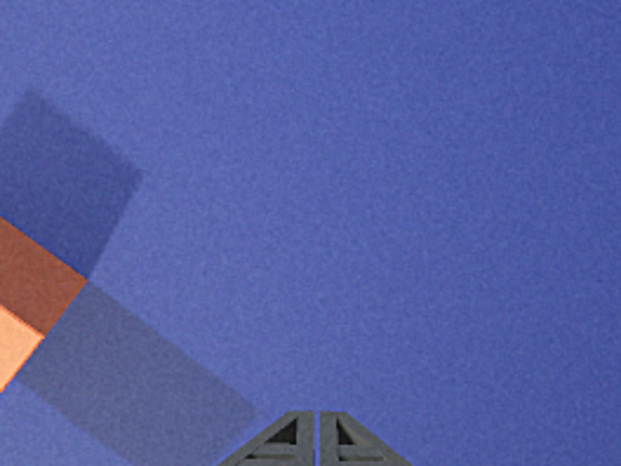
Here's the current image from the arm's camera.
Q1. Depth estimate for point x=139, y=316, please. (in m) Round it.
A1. 0.30 meters.

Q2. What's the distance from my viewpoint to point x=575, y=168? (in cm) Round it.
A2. Somewhere near 28 centimeters.

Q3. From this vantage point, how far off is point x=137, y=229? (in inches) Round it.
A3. Depth: 11 inches.

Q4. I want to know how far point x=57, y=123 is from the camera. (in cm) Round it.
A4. The camera is 27 centimeters from point x=57, y=123.

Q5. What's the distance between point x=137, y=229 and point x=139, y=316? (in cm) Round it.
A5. 3 centimeters

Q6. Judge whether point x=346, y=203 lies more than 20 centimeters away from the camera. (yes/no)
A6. yes

